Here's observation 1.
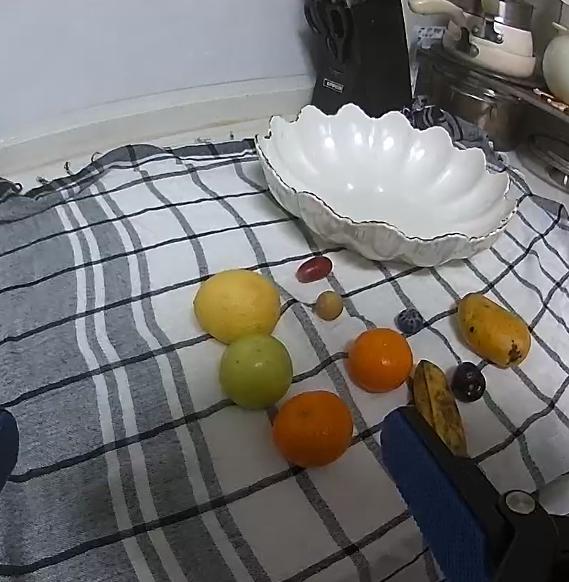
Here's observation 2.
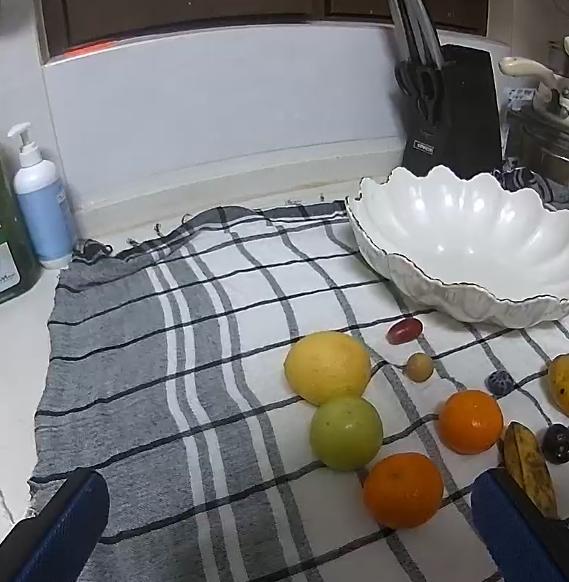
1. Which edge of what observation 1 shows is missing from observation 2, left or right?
right
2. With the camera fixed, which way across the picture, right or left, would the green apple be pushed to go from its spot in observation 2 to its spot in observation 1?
left
